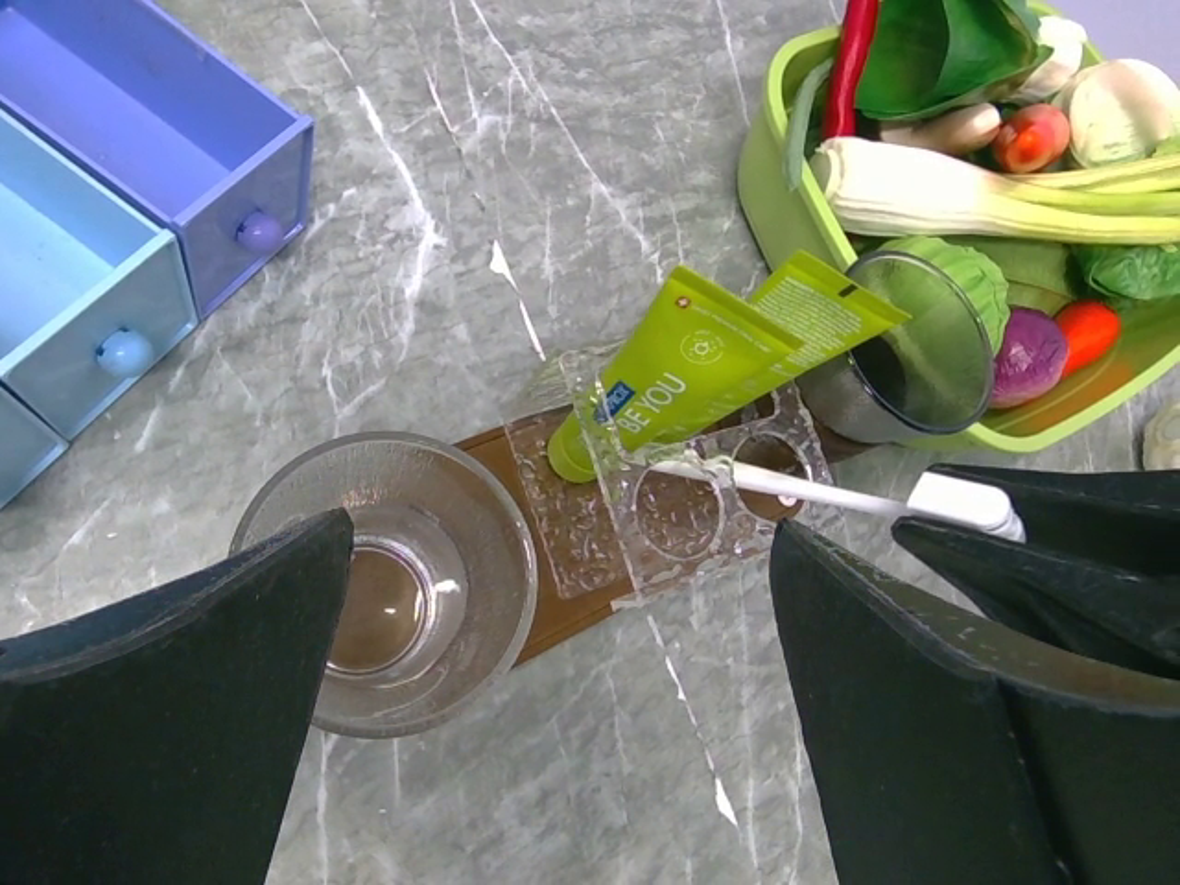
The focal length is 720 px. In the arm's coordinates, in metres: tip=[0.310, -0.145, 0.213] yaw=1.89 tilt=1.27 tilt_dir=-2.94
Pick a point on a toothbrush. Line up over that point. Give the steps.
Toothbrush: at (948, 498)
Spot straight below the gripper: (453, 606)
Error right in the picture ≈ 0.122 m
Error up in the picture ≈ 0.026 m
Picture right, in the arm's axes = (cos(yaw), sin(yaw)) = (cos(1.89), sin(1.89)) = (-0.314, 0.949)
Picture up, in the arm's axes = (-sin(yaw), cos(yaw)) = (-0.949, -0.314)
Move = error right × picture right + error up × picture up = 0.122 × (-0.314, 0.949) + 0.026 × (-0.949, -0.314) = (-0.063, 0.108) m
New position = tip + move = (0.310, -0.145) + (-0.063, 0.108) = (0.247, -0.037) m
Length of the move = √((-0.063)² + 0.108²) = 0.125 m
Lined up already (within 0.02 m)? 0.125 ≥ 0.02, so no
